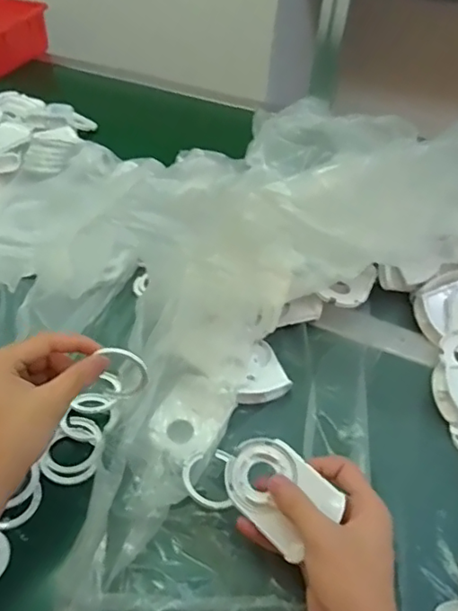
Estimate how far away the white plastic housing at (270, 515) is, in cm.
39.1
